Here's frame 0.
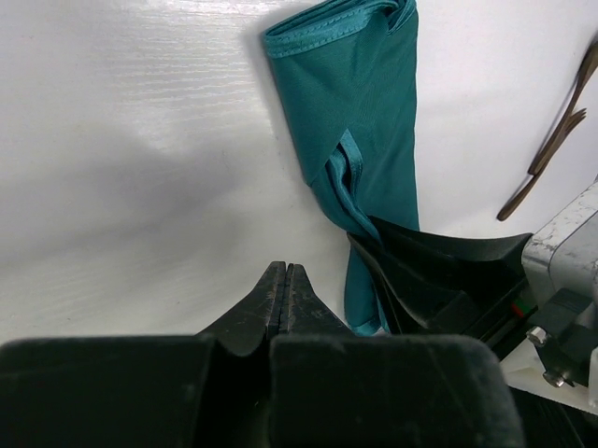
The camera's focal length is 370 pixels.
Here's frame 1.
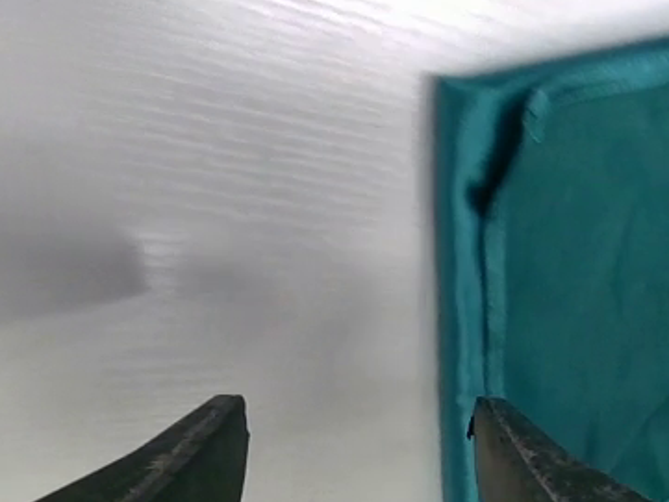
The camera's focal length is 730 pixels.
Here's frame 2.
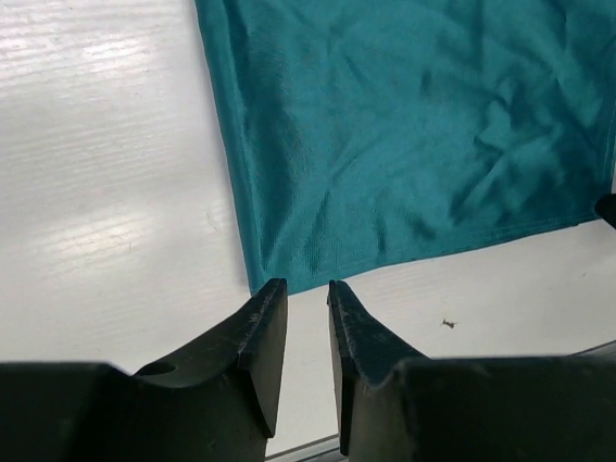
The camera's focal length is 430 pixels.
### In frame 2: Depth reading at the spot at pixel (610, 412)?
Around 30 millimetres

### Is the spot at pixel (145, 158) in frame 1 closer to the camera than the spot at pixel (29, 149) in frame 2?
Yes

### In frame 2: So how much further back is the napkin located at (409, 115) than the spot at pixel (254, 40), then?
Around 34 millimetres

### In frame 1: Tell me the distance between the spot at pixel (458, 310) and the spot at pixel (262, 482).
Around 78 millimetres

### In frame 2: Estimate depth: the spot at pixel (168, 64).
Around 200 millimetres

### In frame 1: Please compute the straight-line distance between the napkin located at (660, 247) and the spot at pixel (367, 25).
Around 142 millimetres

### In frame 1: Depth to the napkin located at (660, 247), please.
Around 250 millimetres

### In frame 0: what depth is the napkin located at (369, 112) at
Around 213 millimetres

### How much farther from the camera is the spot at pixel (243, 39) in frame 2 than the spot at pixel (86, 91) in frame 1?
48 millimetres

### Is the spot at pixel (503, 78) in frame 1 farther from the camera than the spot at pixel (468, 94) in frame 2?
No

